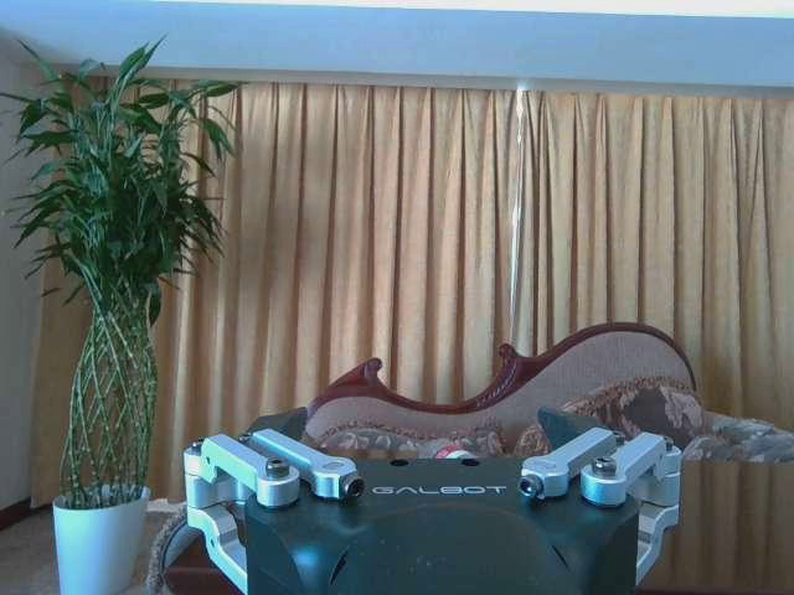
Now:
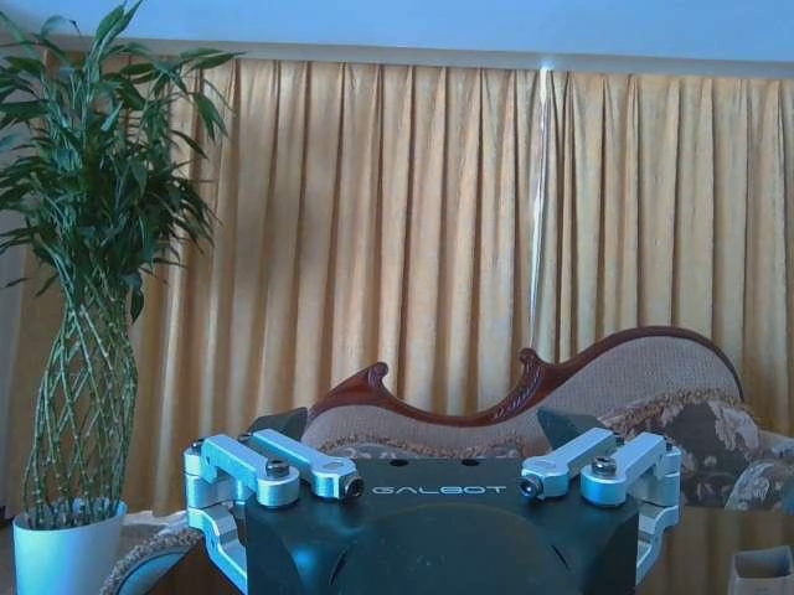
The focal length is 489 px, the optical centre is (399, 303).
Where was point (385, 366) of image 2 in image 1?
[379, 361]
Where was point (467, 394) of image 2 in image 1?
[453, 385]
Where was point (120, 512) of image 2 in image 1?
[144, 496]
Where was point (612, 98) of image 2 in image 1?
[582, 115]
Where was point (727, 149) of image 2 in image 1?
[686, 160]
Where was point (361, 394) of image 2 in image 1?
[358, 387]
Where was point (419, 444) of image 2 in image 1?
[411, 429]
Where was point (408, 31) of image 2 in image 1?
[396, 59]
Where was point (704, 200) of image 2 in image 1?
[666, 207]
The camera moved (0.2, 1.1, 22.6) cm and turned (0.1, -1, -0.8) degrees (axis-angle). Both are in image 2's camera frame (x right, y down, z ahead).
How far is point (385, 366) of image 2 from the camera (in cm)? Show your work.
Same point in image 1: (379, 361)
Lens distortion: small
Without the rotation = (379, 361) rotated by (-0.1, 1, 0.8) degrees = (387, 362)
Disparity in y = 362 - 366 = -4 px, too small to triangulate
Depth ≈ 183.9 cm
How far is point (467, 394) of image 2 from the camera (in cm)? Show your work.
Same point in image 1: (453, 385)
Lens distortion: small
Without the rotation = (453, 385) rotated by (-0.1, 1, 0.8) degrees = (461, 387)
Disparity in y = 387 - 394 = -7 px, too small to triangulate
Depth ≈ 234.7 cm
